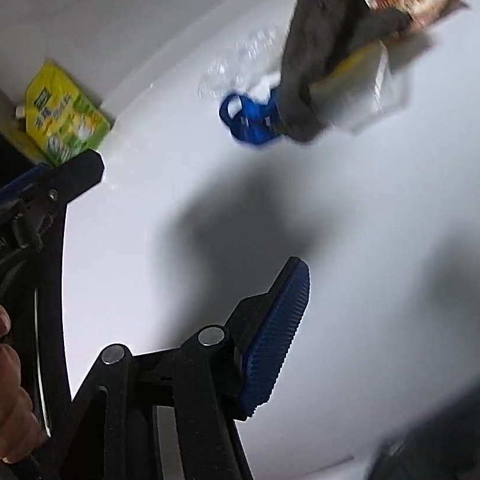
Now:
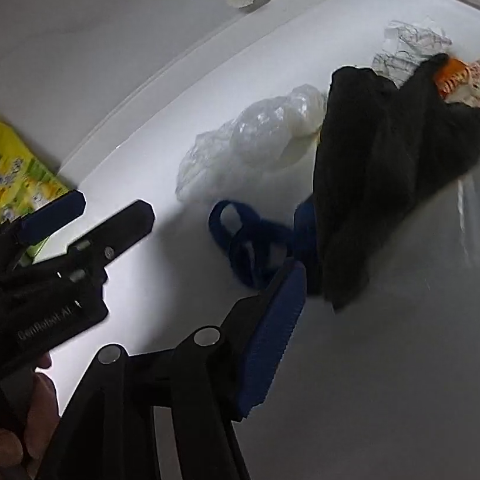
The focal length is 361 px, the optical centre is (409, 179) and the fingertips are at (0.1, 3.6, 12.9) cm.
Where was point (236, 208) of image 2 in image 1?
[240, 99]
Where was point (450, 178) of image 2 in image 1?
[361, 45]
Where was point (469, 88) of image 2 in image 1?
[402, 7]
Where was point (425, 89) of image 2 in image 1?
out of view
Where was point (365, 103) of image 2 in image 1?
[311, 4]
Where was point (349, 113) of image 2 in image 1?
[302, 10]
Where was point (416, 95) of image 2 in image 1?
out of view
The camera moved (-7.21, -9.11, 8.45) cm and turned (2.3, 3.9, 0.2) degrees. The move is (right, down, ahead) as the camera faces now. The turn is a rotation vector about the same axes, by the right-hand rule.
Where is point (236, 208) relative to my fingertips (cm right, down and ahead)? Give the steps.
Same point in image 1: (240, 99)
Lens distortion: too large to triangulate
Depth by eye ≈ 23.9 cm
Right of the camera ≈ -12.5 cm
Down from the camera ≈ 2.1 cm
Offset = (right, down, depth) - fingertips = (-12.5, 2.1, 23.9) - (0.1, 3.6, 12.9) = (-12.6, -1.5, 11.0) cm
Between the fingers? no
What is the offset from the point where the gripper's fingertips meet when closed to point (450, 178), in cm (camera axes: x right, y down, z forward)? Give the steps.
Same point in image 1: (361, 45)
Lens distortion: too large to triangulate
Depth by eye ≈ 17.5 cm
Right of the camera = (x - centre x) · depth / focal length = (450 - 409) · 17.5 / 361 = 2.0 cm
Down from the camera = (y - centre y) · depth / focal length = (178 - 179) · 17.5 / 361 = 0.0 cm
Offset = (right, down, depth) - fingertips = (2.0, 0.0, 17.5) - (0.1, 3.6, 12.9) = (1.9, -3.6, 4.6) cm
Between the fingers? no
